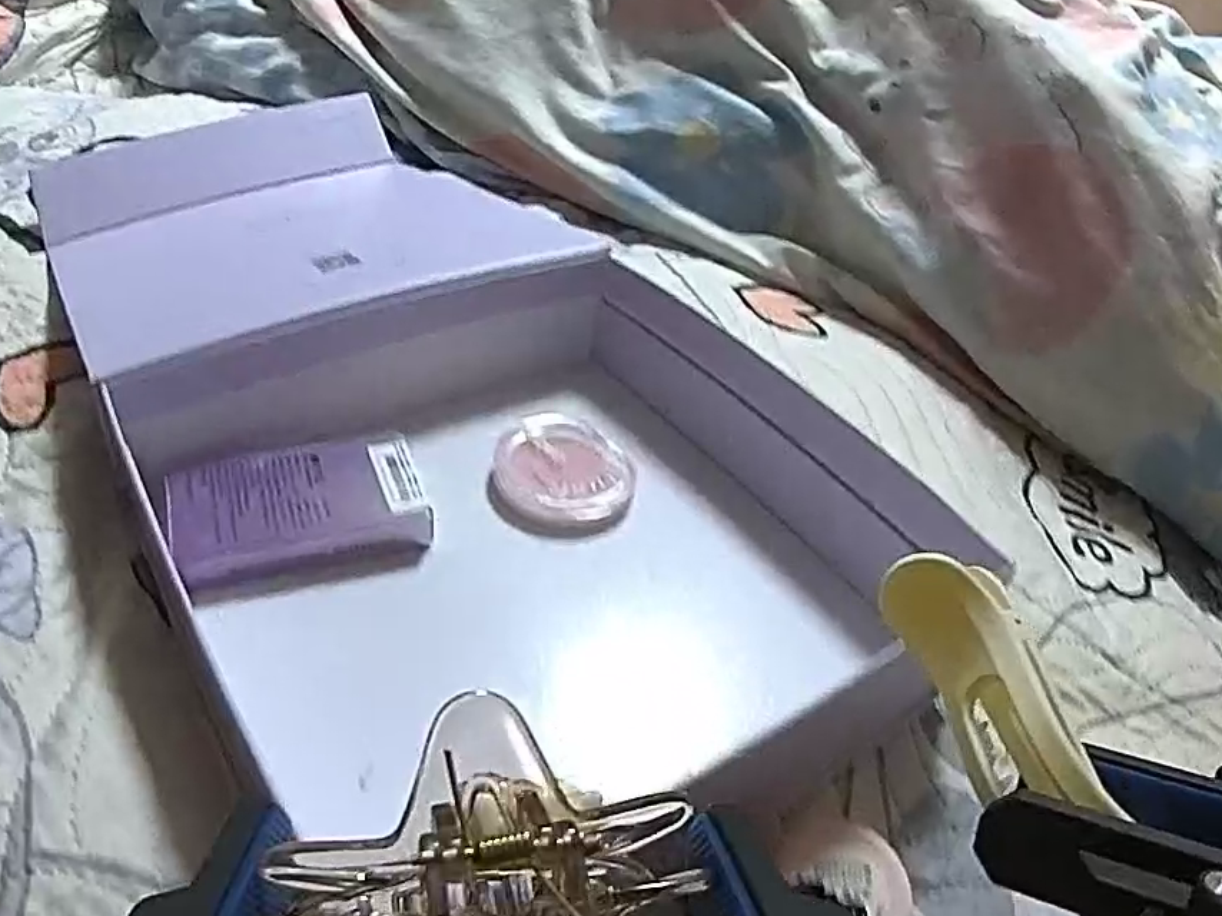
If the wiry gold star clip at (487, 896) and the purple packet at (294, 517) were accidentally swapped, on which side of the purple packet at (294, 517) would the wiry gold star clip at (487, 896) then be, right or left? left
Which side of the round pink compact at (565, 474), right or left as the camera sees it, would you poke so that it slides farther from the purple packet at (294, 517)? left
